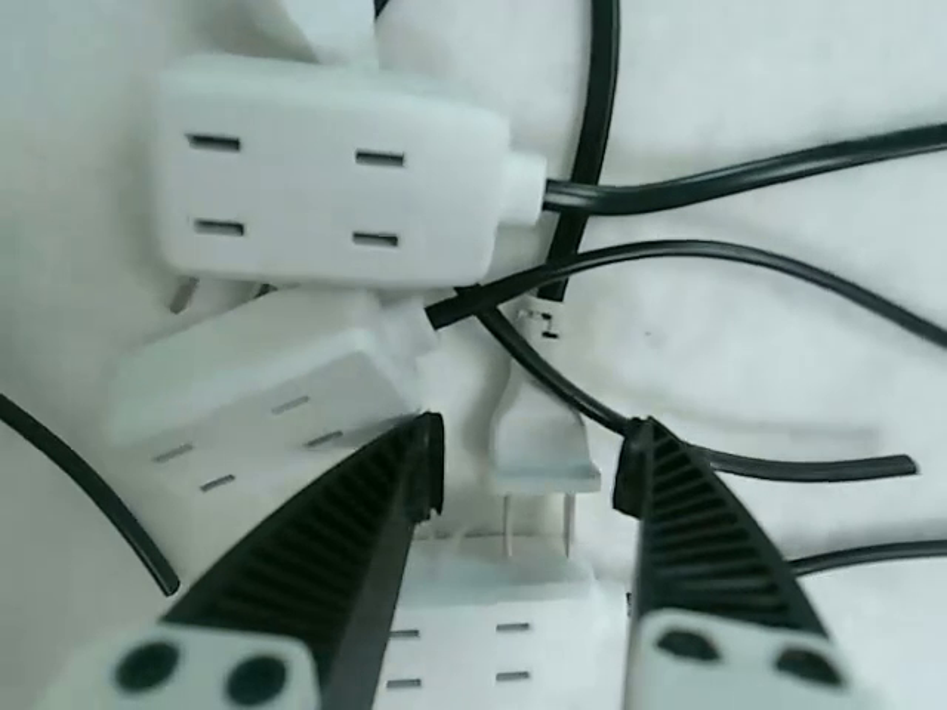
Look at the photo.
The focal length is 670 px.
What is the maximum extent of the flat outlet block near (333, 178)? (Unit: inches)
2.2 inches
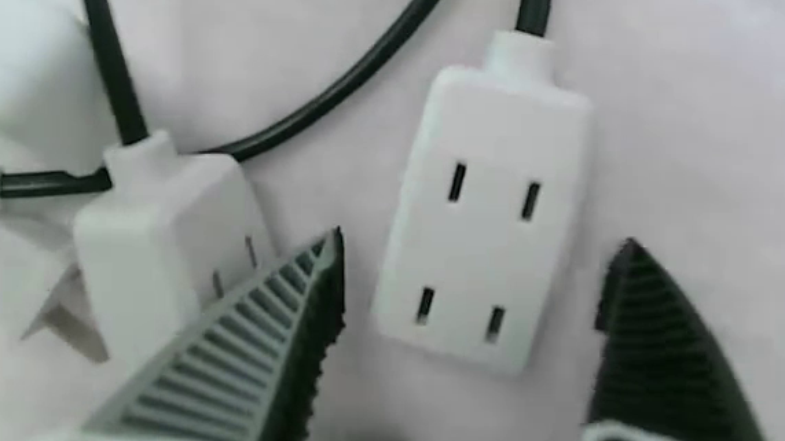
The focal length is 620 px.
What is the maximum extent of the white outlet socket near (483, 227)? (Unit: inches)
2.1 inches
